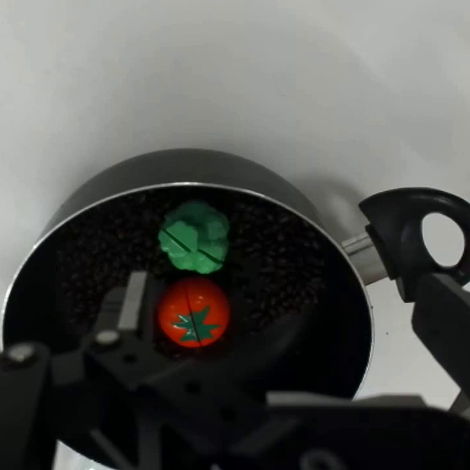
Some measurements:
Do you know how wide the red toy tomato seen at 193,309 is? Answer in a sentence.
A grasp on the red toy tomato seen at 193,309 requires a jaw opening of about 57 mm.

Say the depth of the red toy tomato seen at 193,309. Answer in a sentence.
Looking through the camera, the red toy tomato seen at 193,309 is about 375 mm away.

